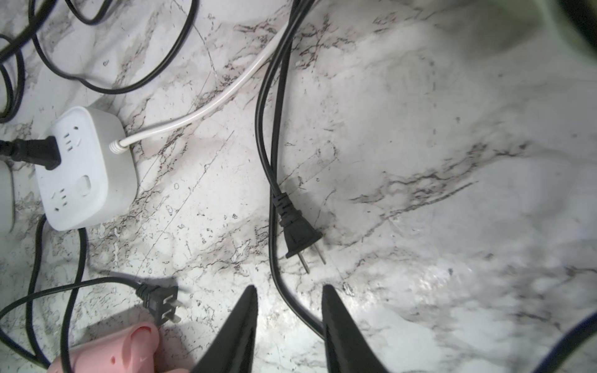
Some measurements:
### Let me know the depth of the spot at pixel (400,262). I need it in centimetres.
13.7cm from the camera.

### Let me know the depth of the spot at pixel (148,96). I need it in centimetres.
20.6cm from the camera.

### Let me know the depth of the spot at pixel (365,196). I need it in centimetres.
14.4cm from the camera.

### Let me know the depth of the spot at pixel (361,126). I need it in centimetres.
14.5cm from the camera.

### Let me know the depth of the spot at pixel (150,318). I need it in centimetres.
20.7cm from the camera.

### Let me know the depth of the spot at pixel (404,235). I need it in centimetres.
13.7cm from the camera.

